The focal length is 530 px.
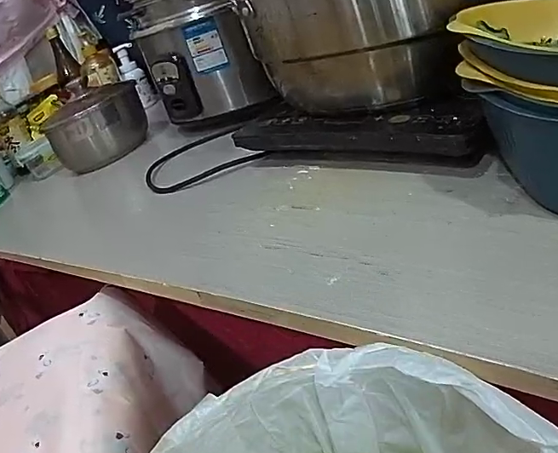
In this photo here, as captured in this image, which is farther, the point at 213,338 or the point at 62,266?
the point at 62,266

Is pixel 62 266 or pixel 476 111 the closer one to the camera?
pixel 476 111

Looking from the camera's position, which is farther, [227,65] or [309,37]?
[227,65]

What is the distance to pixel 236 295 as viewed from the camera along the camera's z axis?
38.8 centimetres

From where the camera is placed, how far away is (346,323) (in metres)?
0.324

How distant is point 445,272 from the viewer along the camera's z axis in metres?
0.339

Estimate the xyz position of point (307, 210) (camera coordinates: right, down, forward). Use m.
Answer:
(0.026, -0.014, 0.472)

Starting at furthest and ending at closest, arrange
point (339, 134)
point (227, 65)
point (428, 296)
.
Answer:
1. point (227, 65)
2. point (339, 134)
3. point (428, 296)

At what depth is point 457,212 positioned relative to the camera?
402 millimetres

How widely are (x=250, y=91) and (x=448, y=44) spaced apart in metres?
0.352

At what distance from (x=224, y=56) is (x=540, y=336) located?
23.60 inches

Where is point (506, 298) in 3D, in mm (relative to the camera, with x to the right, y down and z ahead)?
(138, 39, 300)

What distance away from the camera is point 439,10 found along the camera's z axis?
0.457 m

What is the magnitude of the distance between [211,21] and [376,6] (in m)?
0.323

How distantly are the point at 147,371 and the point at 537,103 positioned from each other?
15.09 inches

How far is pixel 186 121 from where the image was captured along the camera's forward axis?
79.8cm

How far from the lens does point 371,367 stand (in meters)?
0.291

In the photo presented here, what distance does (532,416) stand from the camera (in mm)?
222

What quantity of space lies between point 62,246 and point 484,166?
47.8 centimetres

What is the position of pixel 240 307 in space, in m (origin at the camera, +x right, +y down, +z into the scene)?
(-0.028, 0.060, 0.386)

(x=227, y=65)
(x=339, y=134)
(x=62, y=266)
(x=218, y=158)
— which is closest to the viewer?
(x=339, y=134)

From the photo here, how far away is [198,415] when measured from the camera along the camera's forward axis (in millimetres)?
306

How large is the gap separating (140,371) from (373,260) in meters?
0.226
